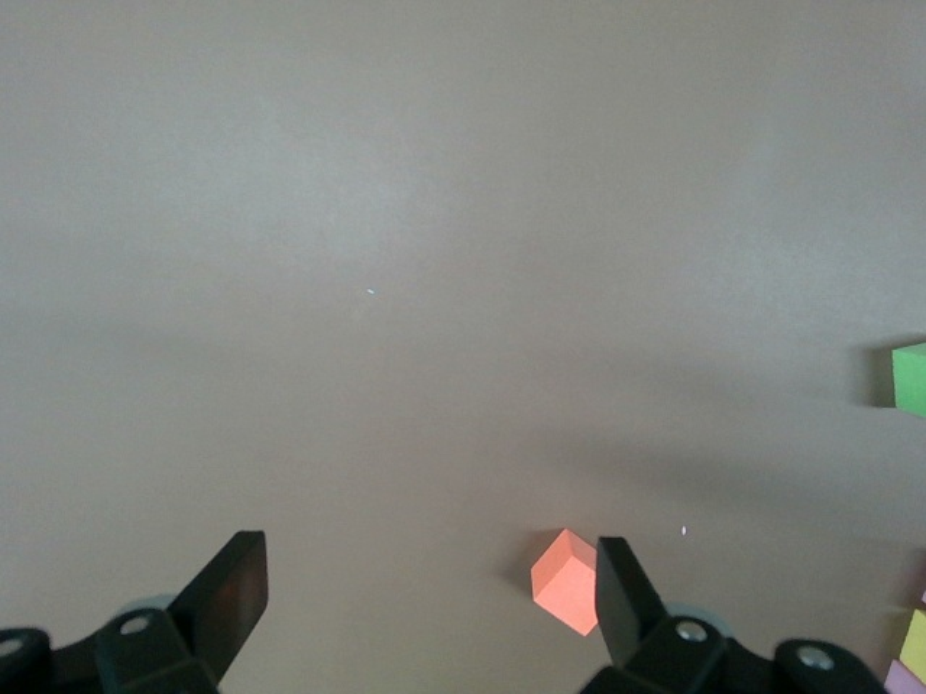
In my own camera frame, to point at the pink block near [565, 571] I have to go down.
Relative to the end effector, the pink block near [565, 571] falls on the right.
